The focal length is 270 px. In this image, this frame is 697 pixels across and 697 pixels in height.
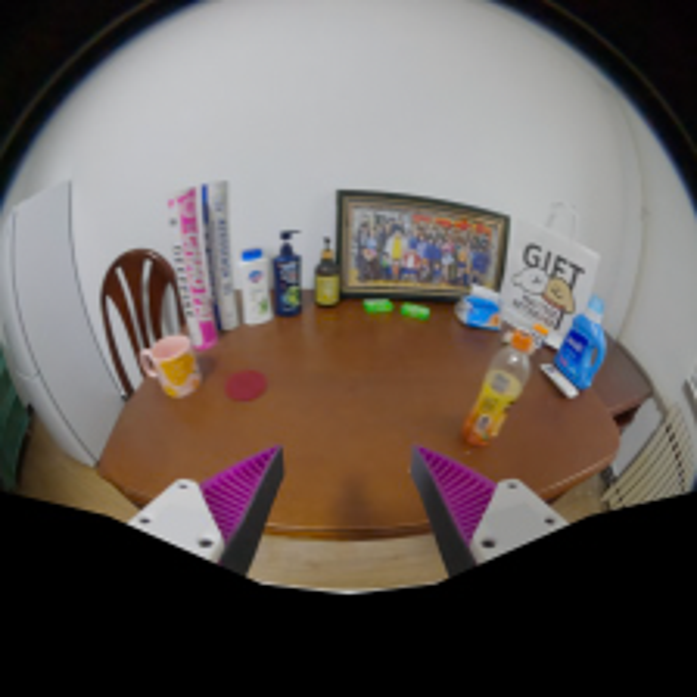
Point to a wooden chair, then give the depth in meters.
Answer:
[132,303], 0.736 meters

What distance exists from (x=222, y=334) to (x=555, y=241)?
100.5 cm

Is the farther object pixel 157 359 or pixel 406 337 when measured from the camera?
pixel 406 337

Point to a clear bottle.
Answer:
[499,390]

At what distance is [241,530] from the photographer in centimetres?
7.3

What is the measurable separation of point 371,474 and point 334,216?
766 mm

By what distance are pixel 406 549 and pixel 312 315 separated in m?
1.180

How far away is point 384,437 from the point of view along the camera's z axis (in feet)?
1.405

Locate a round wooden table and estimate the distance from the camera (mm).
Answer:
(328, 399), 499 mm

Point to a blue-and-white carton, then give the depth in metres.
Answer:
(480,312), 0.753 metres

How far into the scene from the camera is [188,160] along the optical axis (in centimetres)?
62.6

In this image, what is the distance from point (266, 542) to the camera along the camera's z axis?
104.5 centimetres

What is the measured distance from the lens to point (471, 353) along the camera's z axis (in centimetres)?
64.3

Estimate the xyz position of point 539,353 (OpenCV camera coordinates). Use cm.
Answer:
(56.0, 1.8, 65.9)

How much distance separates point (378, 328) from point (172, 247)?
55.1 centimetres

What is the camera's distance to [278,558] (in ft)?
3.199

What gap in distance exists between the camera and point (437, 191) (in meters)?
0.779

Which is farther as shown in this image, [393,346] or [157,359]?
[393,346]

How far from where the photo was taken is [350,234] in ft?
2.618

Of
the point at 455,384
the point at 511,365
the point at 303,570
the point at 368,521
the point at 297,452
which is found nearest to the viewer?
the point at 368,521

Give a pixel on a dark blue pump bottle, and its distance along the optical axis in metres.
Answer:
(287,275), 0.689 metres

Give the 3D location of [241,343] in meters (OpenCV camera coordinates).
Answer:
(-0.272, -0.008, 0.642)

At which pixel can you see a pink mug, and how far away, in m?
(172, 362), 0.425 m
